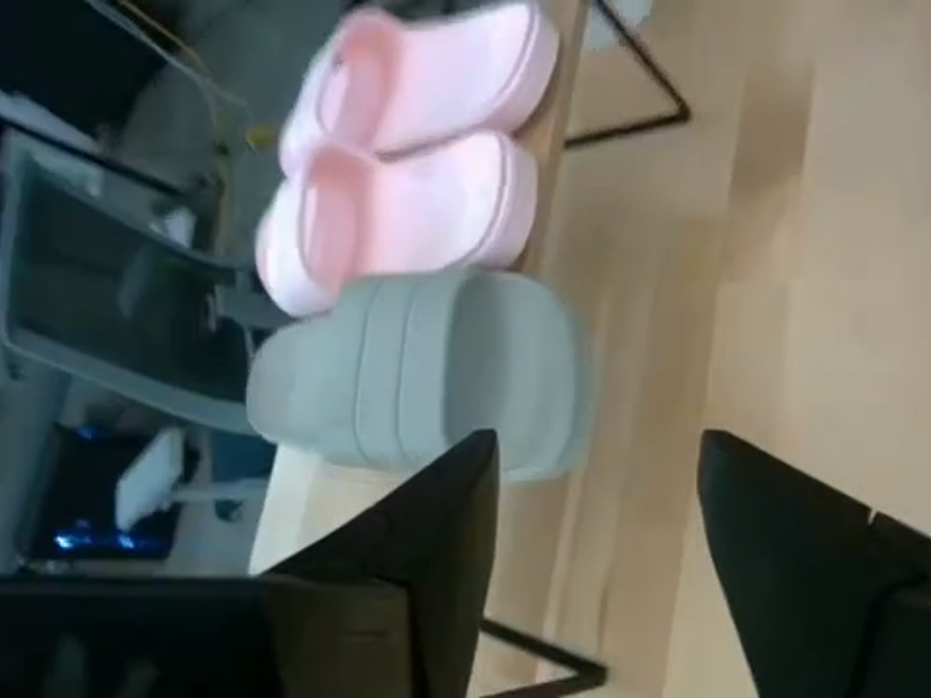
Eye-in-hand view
Query: teleop check: sideways distance from claw to the shelved slides @ (421,369)? In cm, please. A rough figure will do. Return JSON. Positive means right.
Result: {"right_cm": -6}
Query: Determine the axial distance between the fingertips and the shelved slides @ (421,369). In cm, please. A rough figure will do. Return JSON.
Result: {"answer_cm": 17}
